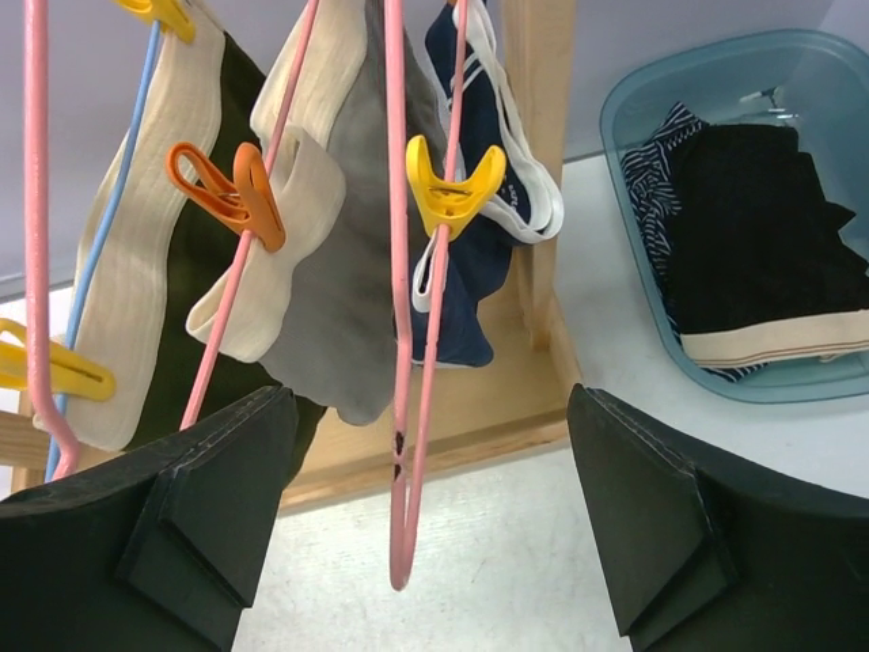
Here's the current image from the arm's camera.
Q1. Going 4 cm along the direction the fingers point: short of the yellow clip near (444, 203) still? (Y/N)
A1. Y

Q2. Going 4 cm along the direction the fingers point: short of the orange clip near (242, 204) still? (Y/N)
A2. Y

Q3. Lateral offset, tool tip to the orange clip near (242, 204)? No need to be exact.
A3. 7 cm left

